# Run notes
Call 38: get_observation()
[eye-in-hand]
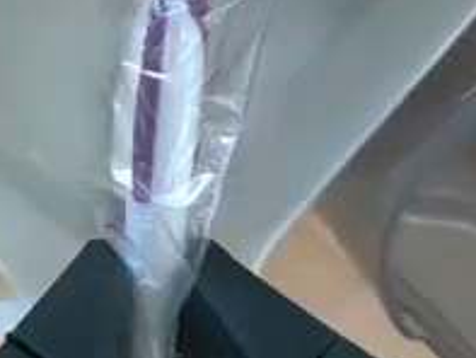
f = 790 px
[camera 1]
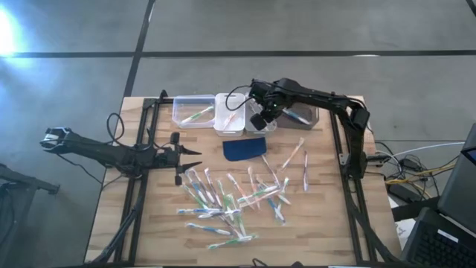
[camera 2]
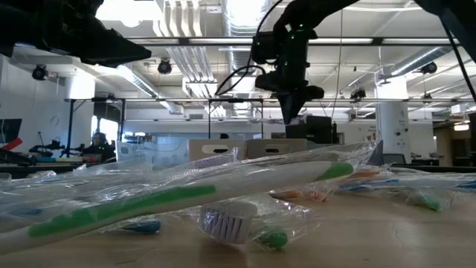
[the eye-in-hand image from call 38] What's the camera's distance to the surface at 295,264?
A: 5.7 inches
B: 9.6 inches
B
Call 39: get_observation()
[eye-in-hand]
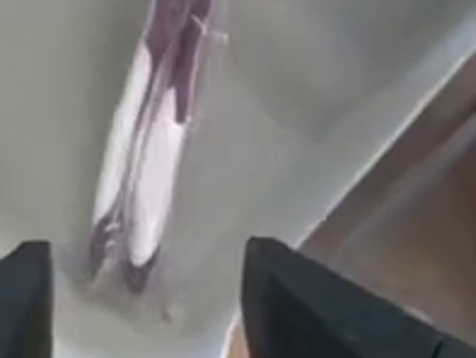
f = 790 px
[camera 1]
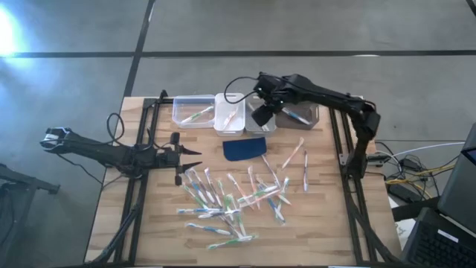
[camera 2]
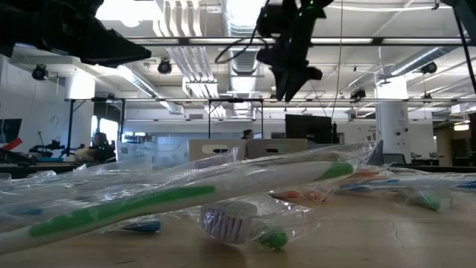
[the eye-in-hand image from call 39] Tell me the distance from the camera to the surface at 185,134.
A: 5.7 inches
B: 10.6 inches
B
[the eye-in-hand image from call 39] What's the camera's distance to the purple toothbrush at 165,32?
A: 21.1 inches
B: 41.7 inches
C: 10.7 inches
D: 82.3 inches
C
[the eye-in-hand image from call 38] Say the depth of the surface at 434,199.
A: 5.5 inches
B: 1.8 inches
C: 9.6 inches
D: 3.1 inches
C
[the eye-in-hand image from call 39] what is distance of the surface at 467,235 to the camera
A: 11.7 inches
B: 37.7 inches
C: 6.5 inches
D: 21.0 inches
A
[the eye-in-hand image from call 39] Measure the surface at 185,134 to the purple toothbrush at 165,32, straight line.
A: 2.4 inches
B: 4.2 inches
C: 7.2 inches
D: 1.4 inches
D
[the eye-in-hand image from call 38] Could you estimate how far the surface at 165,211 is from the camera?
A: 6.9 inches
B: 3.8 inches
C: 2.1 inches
B
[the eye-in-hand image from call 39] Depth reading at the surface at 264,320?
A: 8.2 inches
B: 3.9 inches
B
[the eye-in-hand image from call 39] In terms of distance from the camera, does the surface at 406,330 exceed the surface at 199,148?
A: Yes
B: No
B
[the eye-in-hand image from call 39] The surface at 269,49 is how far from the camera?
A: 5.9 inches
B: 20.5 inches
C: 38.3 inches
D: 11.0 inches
D
